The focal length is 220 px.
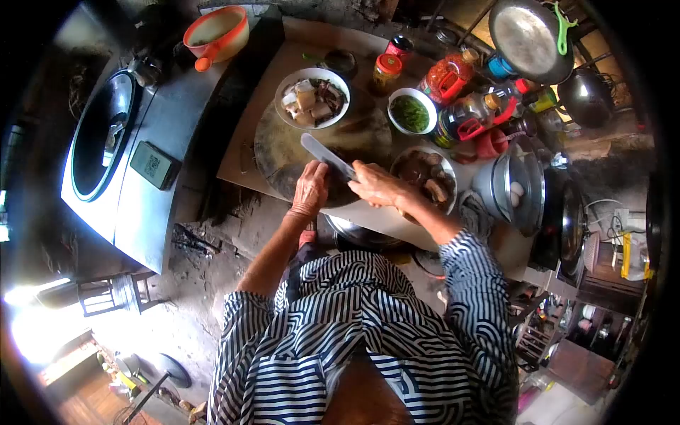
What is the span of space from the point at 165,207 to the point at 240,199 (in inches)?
29.24

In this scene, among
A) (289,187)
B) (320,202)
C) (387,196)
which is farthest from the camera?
(289,187)

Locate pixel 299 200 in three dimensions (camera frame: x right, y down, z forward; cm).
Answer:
(-6.4, -3.6, 42.7)

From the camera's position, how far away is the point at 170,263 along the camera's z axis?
1.214m

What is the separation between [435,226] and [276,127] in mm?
410

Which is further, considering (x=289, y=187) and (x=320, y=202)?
(x=289, y=187)

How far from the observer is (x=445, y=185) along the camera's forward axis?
515mm

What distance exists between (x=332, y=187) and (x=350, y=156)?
0.091 m

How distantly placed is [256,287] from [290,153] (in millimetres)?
305

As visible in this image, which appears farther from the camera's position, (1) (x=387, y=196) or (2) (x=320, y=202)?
(2) (x=320, y=202)

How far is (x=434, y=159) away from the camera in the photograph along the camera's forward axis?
51.5 centimetres

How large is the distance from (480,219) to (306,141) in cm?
50.2

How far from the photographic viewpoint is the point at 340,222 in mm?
901

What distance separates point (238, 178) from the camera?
52.6 cm

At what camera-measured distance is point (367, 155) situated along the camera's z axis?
0.495m

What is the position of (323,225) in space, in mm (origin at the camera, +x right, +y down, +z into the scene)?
(-45, 36, 1226)

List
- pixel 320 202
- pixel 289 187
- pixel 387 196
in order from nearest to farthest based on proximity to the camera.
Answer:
pixel 387 196 → pixel 320 202 → pixel 289 187

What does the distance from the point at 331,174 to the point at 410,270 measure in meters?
1.005

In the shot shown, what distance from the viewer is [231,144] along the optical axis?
20.54 inches

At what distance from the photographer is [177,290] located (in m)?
1.206

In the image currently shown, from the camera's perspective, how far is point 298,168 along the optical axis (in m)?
0.484

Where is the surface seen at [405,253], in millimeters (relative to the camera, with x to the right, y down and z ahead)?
(370, 172, 1038)

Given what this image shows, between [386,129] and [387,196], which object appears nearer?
[387,196]
